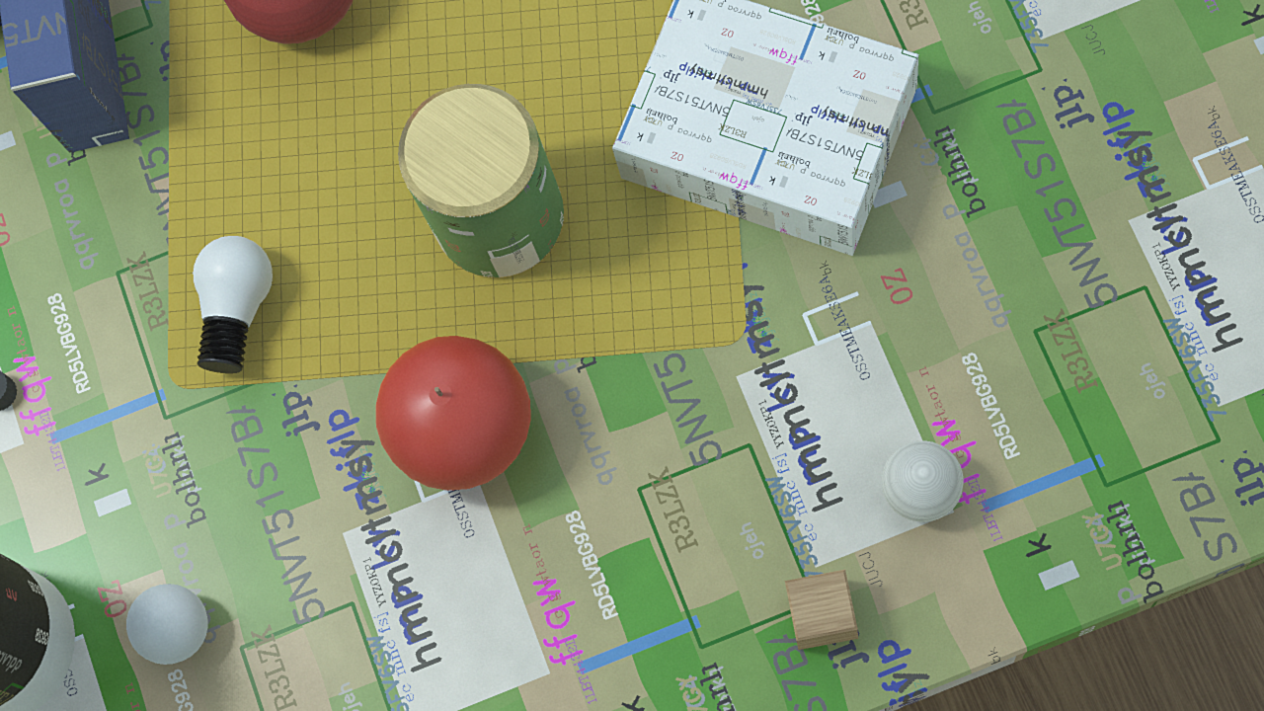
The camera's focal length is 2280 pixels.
Operator: I want to know how far the can at (482, 180) is from the camera.
Robot: 3.9 ft.
Operator: Taking 2.9 ft as the threshold, is the spot at pixel (79, 133) beyond it from the camera? Reply YES or NO.
Robot: YES.
Operator: How far from the camera would you say the ball at (922, 481) is?
Robot: 3.9 ft.
Operator: Check whether the distance from the camera to the box at (767, 118) is below 2 ft. Reply YES or NO.
Robot: NO.
Operator: Find the distance between the spot at pixel (818, 93) and the box at (767, 118).
Robot: 0.1 ft.
Operator: Measure how far the spot at pixel (853, 461) and the ball at (922, 481) are from each other.
Robot: 0.2 ft.
Operator: depth of the spot at pixel (201, 610)
Robot: 4.0 ft.
Operator: How far from the camera would you say the block at (822, 609) is?
Robot: 3.9 ft.
